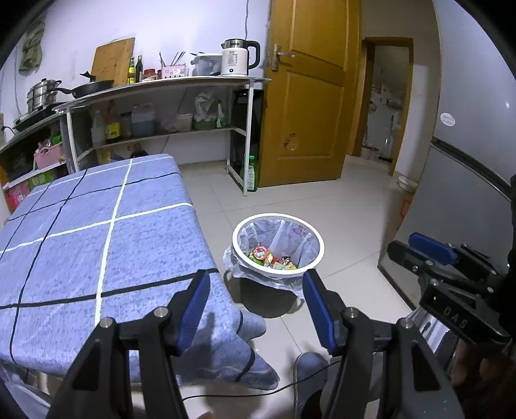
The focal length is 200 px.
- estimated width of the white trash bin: 0.22 m.
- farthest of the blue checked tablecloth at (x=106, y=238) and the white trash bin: The white trash bin.
